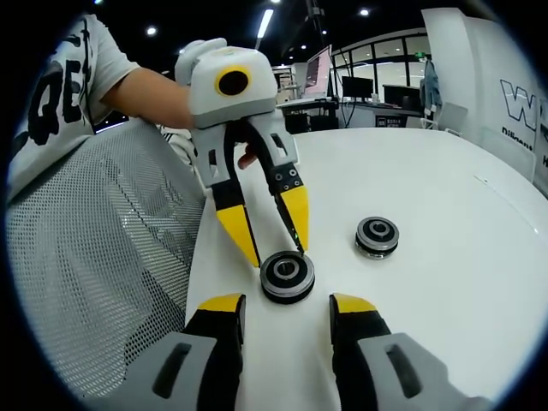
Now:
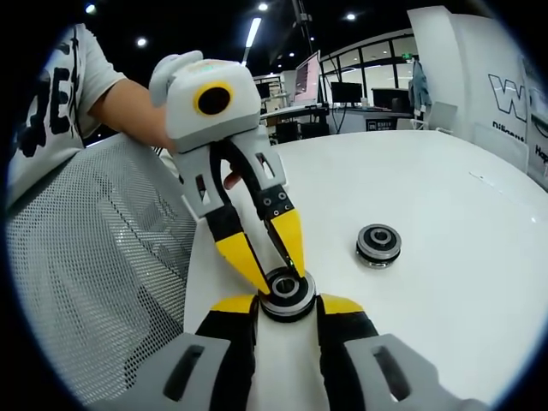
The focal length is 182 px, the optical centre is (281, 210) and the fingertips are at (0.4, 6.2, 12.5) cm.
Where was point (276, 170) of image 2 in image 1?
[289, 150]
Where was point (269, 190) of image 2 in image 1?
[281, 167]
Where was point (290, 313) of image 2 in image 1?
[289, 295]
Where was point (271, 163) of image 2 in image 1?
[284, 143]
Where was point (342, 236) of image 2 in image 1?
[342, 227]
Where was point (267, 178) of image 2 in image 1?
[280, 156]
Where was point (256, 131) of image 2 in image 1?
[272, 114]
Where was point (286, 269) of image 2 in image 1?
[288, 253]
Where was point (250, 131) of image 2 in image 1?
[266, 114]
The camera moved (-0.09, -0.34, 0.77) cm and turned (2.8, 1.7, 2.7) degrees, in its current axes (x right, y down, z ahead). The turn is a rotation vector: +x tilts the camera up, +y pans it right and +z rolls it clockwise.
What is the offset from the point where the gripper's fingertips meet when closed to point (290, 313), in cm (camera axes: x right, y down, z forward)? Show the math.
Match in image 1: (289, 295)
Lens distortion: too large to triangulate
Depth ≈ 10.6 cm
Right of the camera ≈ 0.6 cm
Down from the camera ≈ 6.8 cm
Offset = (right, down, depth) - fingertips = (0.6, 6.8, 10.6) - (0.4, 6.2, 12.5) = (0.2, 0.6, -1.9) cm
If I closed now, would that point be between the fingertips? yes
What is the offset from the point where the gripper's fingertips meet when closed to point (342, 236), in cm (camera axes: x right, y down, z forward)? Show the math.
Match in image 1: (342, 227)
Lens distortion: small
Without the rotation = (342, 227) rotated by (-2.8, -1.7, -2.7) degrees = (337, 233)
Disparity in x = 337 - 342 = -5 px, too small to triangulate
Depth ≈ 17.9 cm
Right of the camera ≈ 6.3 cm
Down from the camera ≈ 2.7 cm
Offset = (right, down, depth) - fingertips = (6.3, 2.7, 17.9) - (0.4, 6.2, 12.5) = (5.9, -3.5, 5.4) cm
If I closed now, would that point be between the fingertips? no
